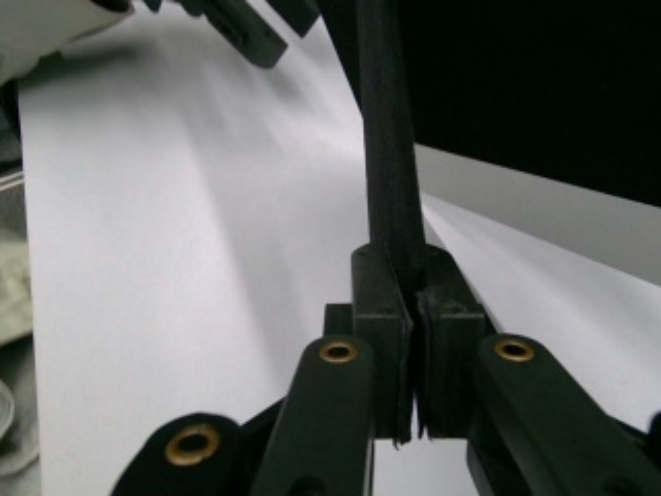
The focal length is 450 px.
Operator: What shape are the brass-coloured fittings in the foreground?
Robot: Round, like rings
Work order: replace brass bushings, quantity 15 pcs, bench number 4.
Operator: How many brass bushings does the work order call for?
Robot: 15 pcs
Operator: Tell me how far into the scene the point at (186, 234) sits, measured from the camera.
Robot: roughly 9.3 inches
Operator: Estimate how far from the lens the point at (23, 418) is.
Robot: roughly 10.6 inches
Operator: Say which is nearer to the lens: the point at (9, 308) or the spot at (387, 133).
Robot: the spot at (387, 133)
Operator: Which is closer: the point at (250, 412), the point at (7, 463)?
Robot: the point at (250, 412)
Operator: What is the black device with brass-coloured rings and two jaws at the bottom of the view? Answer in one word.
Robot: Gripper
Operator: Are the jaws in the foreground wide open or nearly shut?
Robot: Nearly shut
